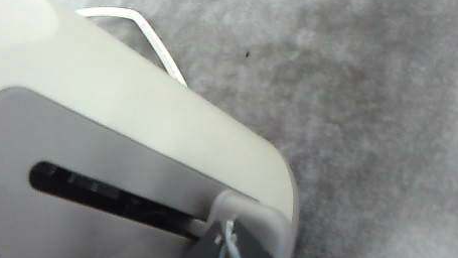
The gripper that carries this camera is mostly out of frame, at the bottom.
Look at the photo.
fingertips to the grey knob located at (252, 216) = 3.3 centimeters
